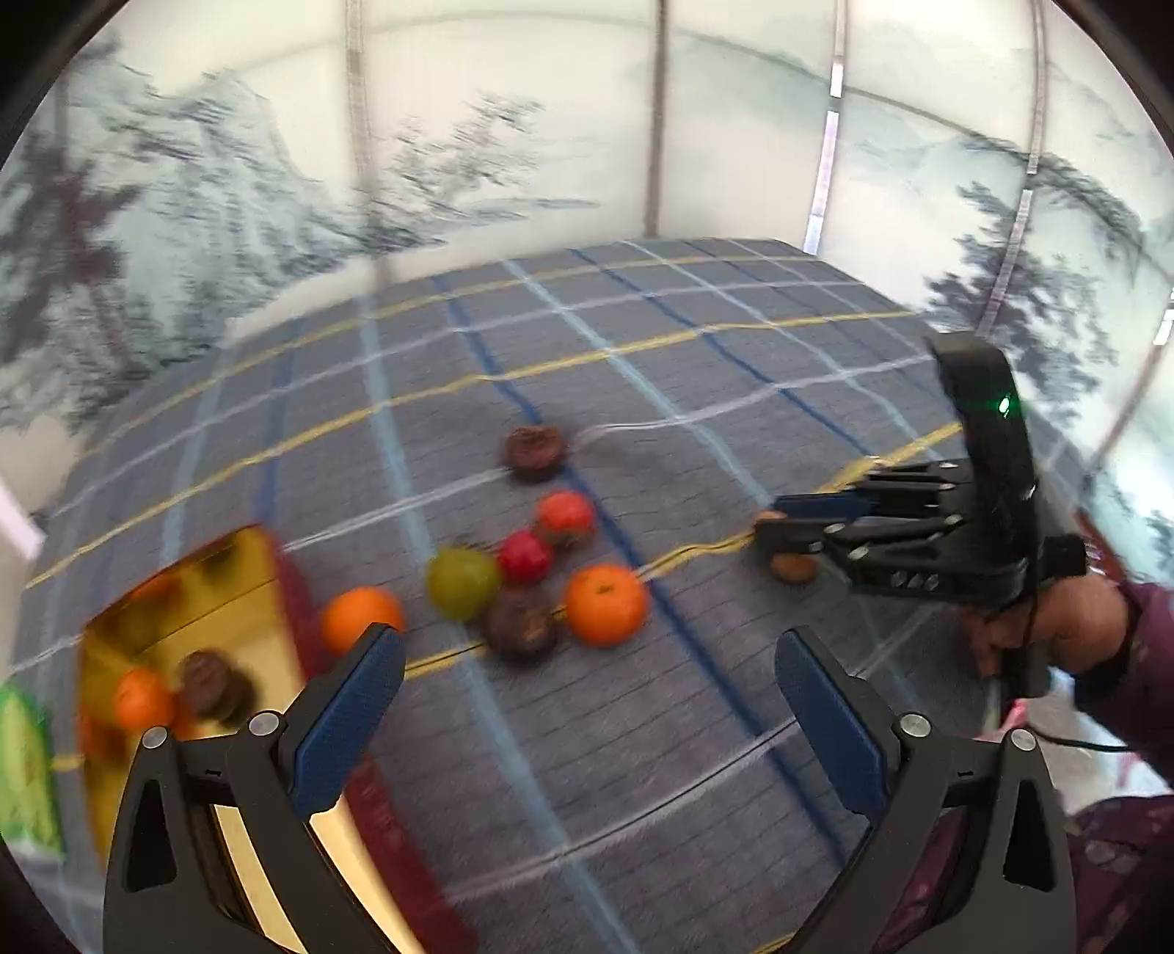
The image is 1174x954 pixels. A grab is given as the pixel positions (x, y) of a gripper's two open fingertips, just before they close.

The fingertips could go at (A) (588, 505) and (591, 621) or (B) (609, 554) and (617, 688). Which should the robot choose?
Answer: B

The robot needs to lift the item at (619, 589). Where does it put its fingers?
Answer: [[600, 680], [606, 561]]

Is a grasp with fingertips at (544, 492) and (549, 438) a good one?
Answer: Yes

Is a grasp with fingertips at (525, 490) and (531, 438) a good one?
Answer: Yes

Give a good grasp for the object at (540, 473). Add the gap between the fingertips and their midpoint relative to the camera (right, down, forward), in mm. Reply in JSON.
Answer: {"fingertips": [[485, 468], [583, 447]], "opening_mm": 67, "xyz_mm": [-35, -26, 292]}

